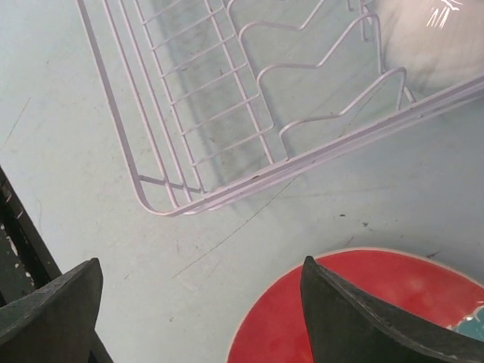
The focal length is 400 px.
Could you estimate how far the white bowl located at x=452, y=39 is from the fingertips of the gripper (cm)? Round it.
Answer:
22 centimetres
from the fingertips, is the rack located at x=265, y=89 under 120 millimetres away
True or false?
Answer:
false
